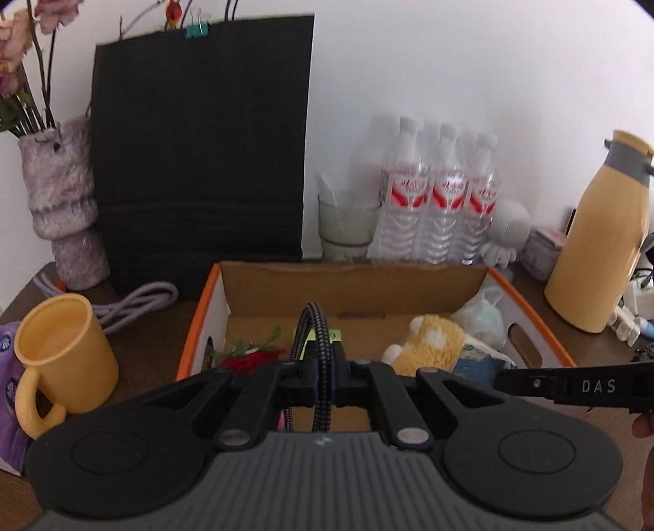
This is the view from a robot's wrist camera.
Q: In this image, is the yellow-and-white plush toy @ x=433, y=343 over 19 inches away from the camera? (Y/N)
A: N
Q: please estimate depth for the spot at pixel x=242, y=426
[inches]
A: It's about 2.4 inches away.
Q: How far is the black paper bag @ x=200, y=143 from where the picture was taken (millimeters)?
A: 274 millimeters, roughly.
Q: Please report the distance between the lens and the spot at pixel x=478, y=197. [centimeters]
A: Roughly 40.0 centimeters.
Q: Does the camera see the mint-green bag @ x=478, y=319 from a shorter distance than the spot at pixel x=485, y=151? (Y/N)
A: Y
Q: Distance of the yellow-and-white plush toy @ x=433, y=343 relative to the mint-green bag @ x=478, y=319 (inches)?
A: About 2.8 inches, straight-line.
